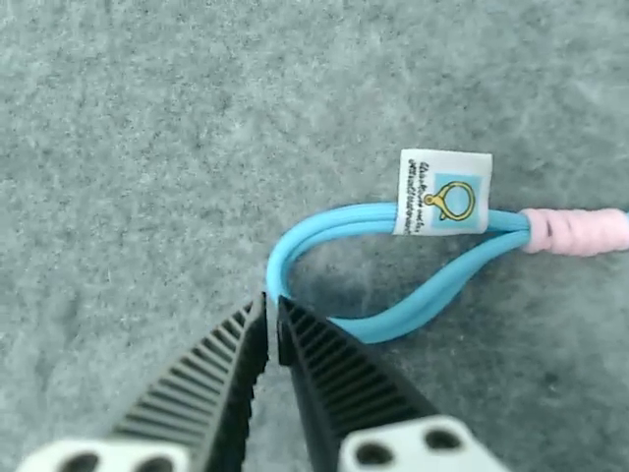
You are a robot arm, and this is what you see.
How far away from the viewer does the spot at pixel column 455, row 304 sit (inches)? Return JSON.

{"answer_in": 5.7}

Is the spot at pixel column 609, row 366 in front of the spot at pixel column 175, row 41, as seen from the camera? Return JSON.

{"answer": true}

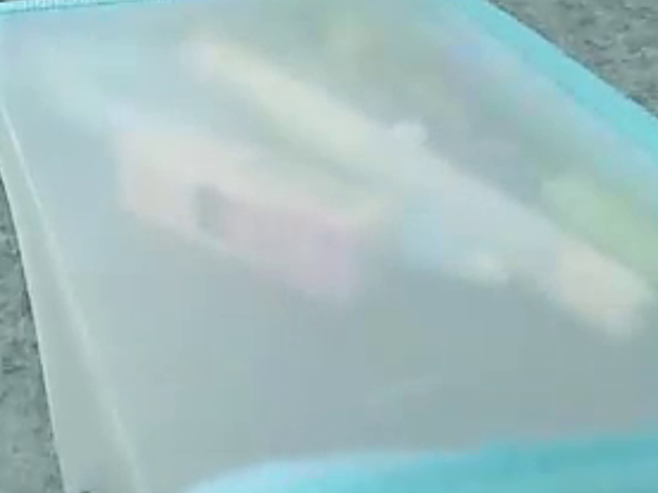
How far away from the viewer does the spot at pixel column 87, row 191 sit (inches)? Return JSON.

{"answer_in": 8.4}

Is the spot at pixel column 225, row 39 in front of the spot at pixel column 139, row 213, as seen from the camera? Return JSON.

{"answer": false}

